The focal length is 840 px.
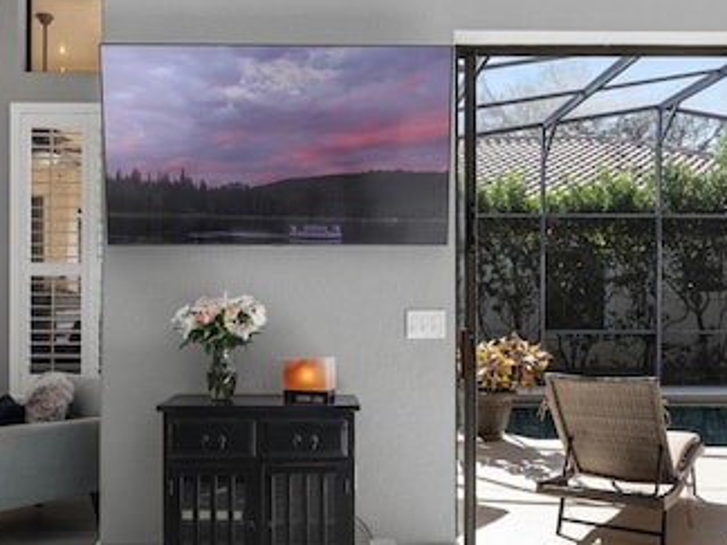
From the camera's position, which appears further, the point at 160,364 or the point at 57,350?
the point at 57,350

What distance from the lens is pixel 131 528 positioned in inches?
142

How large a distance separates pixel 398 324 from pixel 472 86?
3.81ft

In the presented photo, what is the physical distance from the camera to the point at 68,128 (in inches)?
196

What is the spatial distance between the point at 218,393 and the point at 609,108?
7956 millimetres

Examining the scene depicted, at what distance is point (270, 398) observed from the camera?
3.49 meters

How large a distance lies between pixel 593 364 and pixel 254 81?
298 inches

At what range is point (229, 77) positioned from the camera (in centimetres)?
355

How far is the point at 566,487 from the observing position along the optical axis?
430 cm

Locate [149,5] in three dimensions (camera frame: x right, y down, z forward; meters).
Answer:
(-0.94, -1.16, 3.71)

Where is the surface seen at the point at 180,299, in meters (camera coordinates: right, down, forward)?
(-0.81, 0.12, 3.67)

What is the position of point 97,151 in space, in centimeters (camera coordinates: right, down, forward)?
(-156, -71, 492)

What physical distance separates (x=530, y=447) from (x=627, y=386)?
2636 mm

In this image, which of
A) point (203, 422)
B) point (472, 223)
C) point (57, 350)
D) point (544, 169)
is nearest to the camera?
point (203, 422)

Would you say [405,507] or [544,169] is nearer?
[405,507]

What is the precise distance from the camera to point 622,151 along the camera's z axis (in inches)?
410

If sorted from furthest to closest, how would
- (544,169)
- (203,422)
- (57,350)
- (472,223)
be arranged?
(544,169), (57,350), (472,223), (203,422)

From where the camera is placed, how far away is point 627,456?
429 centimetres

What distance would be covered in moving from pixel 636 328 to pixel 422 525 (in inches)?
283

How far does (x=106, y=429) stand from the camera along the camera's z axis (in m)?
3.62

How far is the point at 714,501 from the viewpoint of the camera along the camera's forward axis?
17.0ft

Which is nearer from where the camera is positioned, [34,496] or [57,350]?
[34,496]

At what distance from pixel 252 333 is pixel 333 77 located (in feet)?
3.69
